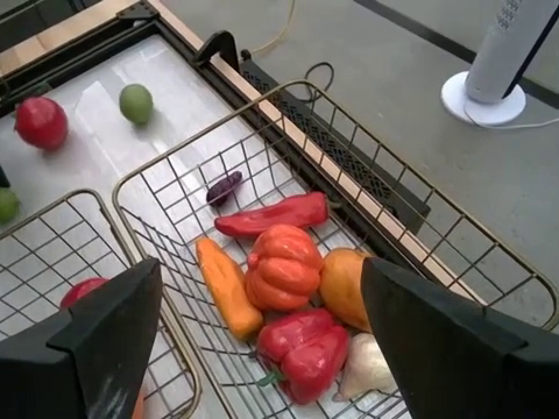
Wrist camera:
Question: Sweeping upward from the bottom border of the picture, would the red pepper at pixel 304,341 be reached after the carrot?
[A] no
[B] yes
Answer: [A] no

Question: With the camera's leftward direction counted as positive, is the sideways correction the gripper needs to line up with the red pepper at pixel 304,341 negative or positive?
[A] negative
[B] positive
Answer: [A] negative

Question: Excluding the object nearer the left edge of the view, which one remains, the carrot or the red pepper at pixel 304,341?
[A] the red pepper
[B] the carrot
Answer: [A] the red pepper

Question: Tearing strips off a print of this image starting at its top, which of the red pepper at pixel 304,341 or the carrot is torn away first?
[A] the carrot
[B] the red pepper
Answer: [A] the carrot

